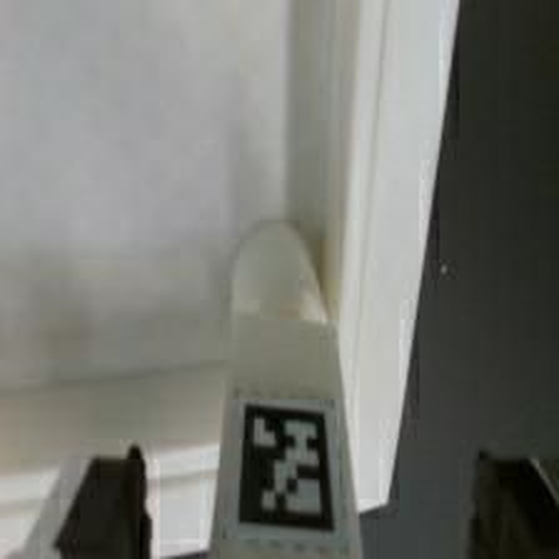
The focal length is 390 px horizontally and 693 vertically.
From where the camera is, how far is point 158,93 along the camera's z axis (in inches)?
5.43

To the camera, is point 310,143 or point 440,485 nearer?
point 310,143

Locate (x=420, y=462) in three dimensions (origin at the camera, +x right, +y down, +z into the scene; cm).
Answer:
(8.9, 6.9, 25.7)

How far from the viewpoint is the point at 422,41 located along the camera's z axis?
0.390 feet

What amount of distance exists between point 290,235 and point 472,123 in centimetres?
8.5

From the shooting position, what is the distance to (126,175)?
5.74 inches

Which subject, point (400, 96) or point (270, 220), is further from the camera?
point (270, 220)

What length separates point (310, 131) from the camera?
150mm

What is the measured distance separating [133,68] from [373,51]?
0.079 m

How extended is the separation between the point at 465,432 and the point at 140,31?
22.8 centimetres

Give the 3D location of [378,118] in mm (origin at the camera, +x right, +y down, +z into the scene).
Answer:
(30, -28, 125)

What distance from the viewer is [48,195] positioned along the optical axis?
14.3cm

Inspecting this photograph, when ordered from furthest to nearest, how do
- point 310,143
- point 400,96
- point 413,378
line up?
1. point 413,378
2. point 310,143
3. point 400,96

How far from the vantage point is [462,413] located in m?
0.245

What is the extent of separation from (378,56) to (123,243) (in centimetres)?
10.2

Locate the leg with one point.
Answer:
(293, 462)

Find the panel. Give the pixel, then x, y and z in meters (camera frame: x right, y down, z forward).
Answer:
(126, 200), at (-0.059, -0.016, 0.149)

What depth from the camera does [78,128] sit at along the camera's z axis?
138 millimetres

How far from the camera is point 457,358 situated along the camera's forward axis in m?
0.226
